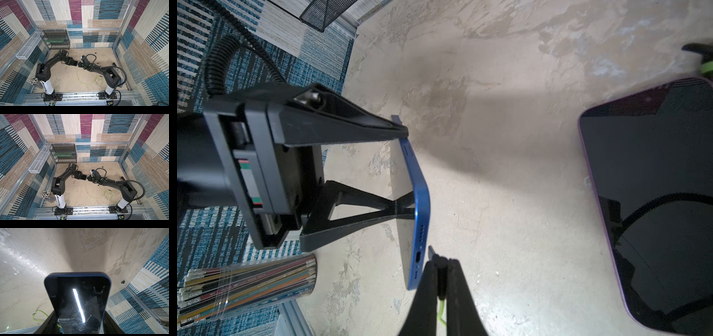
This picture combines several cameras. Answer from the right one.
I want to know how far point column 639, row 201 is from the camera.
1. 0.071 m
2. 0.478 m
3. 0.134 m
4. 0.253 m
3
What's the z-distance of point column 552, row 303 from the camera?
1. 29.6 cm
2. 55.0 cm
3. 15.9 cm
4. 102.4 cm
3
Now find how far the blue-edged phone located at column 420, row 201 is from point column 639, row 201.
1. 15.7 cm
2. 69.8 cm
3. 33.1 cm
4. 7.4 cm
1
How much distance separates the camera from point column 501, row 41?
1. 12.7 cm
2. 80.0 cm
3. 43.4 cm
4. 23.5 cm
4
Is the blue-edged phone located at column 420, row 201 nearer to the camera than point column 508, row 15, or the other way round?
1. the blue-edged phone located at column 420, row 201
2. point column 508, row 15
1
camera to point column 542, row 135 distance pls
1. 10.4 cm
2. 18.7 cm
2
